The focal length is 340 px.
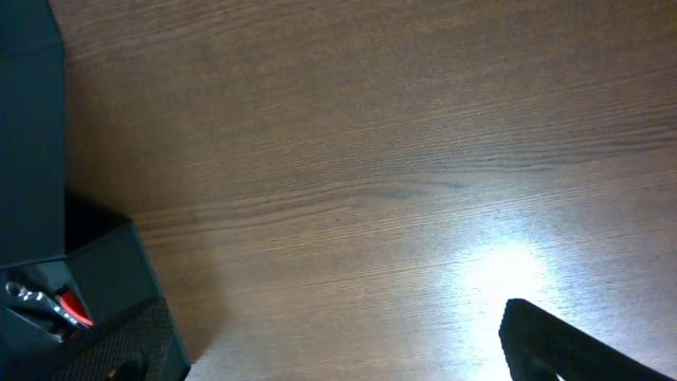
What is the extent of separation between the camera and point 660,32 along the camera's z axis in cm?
26.8

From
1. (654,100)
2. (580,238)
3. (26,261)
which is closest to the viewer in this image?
(26,261)

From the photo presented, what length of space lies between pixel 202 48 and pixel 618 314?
467 mm

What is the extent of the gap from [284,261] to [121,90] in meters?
0.214

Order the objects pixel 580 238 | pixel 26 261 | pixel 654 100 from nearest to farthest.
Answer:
1. pixel 26 261
2. pixel 654 100
3. pixel 580 238

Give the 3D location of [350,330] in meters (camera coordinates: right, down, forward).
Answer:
(0.016, 0.148, 0.358)

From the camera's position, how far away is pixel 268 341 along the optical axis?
0.367 m

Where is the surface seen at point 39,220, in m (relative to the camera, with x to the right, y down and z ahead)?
(-0.230, 0.024, 0.264)

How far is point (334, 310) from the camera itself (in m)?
0.352

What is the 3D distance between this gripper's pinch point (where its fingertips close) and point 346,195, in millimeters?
224

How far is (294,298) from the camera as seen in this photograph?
350 millimetres

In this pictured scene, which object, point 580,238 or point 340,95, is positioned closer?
point 340,95

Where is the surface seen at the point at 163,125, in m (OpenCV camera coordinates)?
(-0.154, -0.057, 0.306)

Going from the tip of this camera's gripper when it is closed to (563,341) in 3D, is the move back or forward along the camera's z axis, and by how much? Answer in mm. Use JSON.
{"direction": "back", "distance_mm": 25}

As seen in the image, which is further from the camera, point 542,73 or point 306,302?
point 306,302

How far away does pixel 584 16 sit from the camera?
26.7 cm

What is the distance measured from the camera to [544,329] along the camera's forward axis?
7.6cm

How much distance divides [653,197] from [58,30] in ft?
1.764

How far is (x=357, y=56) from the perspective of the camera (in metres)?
0.283

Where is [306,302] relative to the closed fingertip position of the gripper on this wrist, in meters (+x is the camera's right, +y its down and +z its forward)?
(-0.030, 0.080, 0.256)

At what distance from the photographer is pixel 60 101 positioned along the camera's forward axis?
10.98 inches

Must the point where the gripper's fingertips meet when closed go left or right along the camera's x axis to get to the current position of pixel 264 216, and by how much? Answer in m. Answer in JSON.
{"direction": "left", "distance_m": 0.067}

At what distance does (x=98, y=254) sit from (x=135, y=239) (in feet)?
0.146

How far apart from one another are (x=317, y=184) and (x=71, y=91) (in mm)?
233

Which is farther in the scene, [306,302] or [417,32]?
[306,302]

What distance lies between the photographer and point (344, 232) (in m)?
0.327

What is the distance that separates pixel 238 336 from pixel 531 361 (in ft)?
1.126
